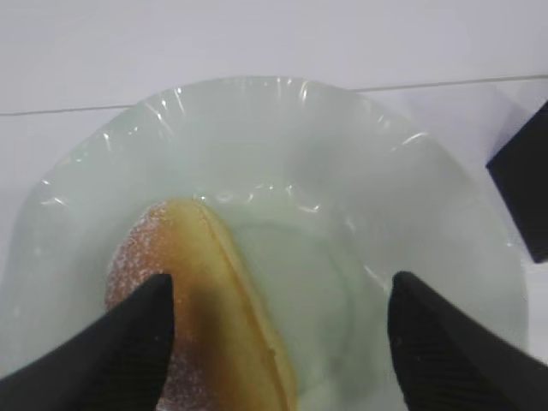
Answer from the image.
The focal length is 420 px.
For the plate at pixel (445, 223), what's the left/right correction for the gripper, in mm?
82 millimeters right.

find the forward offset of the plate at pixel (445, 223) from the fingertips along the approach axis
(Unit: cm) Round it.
9 centimeters.

